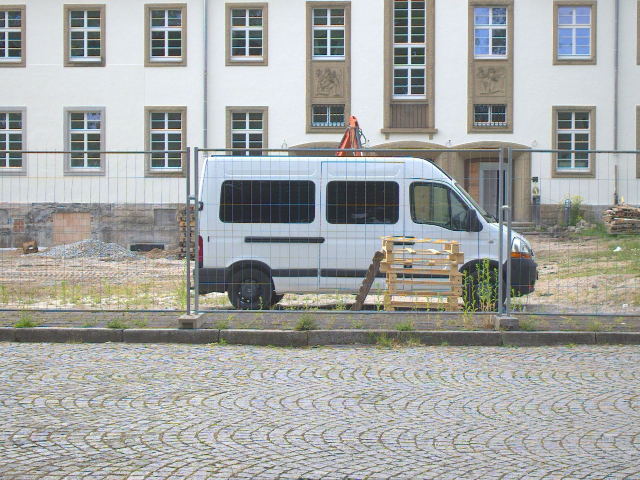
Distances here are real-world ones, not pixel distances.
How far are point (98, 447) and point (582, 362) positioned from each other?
6.38 meters

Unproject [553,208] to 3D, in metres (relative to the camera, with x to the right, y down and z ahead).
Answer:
(8.32, -1.13, 48.76)

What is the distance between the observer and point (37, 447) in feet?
27.1

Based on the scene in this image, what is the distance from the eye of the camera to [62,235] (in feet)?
165

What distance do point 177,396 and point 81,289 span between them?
17434 millimetres

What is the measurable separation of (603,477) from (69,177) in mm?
44235

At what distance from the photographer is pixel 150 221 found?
1970 inches

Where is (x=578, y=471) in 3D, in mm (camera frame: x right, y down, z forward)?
(1454, 1296, 7715)

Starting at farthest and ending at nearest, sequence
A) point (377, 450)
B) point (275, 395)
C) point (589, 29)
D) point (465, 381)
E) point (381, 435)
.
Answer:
point (589, 29) > point (465, 381) > point (275, 395) > point (381, 435) > point (377, 450)

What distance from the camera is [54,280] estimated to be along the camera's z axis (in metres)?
30.1

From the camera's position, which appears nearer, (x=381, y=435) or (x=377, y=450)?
(x=377, y=450)

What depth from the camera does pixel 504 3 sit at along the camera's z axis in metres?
48.7

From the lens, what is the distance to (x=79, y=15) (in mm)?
50006

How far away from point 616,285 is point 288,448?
17.0m

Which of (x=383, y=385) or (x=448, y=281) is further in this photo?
(x=448, y=281)

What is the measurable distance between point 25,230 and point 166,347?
36803 millimetres

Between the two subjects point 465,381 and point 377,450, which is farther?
point 465,381

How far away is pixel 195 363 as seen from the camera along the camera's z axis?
1262 cm

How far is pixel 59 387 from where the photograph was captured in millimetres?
10913

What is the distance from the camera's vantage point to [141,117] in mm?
49916

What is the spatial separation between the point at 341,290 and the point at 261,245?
1.41 m

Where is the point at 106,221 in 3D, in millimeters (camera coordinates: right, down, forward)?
(-7809, -662, 50196)

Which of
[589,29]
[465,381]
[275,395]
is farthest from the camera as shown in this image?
[589,29]
